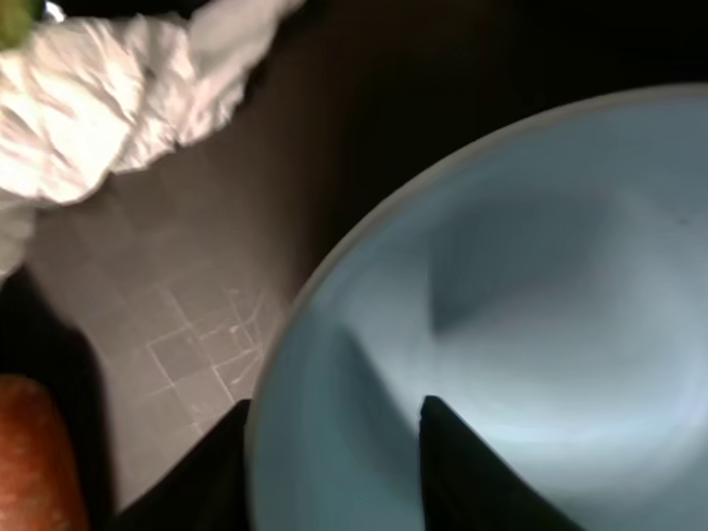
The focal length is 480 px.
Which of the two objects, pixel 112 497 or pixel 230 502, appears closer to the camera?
pixel 230 502

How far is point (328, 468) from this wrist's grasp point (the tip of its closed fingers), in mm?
7

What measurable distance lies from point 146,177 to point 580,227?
0.098 meters

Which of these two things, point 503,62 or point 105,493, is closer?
point 503,62

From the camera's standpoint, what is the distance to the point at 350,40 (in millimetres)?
103

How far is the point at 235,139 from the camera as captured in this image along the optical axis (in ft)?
0.354

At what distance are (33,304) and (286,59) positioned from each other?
88mm

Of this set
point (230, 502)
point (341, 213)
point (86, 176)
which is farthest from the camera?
point (341, 213)

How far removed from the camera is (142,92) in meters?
0.086

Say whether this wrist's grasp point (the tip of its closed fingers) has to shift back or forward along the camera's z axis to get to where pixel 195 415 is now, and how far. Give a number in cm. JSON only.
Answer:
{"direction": "forward", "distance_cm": 3.1}

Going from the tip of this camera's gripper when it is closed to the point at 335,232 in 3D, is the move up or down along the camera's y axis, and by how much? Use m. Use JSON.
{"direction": "up", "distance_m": 0.042}

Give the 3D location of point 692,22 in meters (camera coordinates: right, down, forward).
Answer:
(0.071, -0.051, 0.103)

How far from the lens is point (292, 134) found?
108 mm

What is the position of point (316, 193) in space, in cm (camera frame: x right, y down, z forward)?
(-0.9, -1.7, 11.1)

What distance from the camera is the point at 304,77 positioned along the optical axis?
4.13 inches

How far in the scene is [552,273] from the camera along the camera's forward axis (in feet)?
0.355

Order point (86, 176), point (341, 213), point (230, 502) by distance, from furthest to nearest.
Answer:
point (341, 213)
point (86, 176)
point (230, 502)

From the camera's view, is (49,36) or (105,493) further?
(105,493)

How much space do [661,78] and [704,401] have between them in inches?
2.92

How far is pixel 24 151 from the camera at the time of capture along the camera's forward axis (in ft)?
0.285

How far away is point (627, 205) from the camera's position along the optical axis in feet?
0.331

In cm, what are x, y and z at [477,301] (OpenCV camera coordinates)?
(2.8, 0.8, 11.0)

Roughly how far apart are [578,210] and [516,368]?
0.039 metres

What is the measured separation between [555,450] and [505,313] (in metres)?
0.039

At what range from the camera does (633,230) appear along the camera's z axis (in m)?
0.104

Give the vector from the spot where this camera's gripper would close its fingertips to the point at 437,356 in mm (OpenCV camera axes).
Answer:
(25, -13, 19)

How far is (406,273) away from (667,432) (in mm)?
76
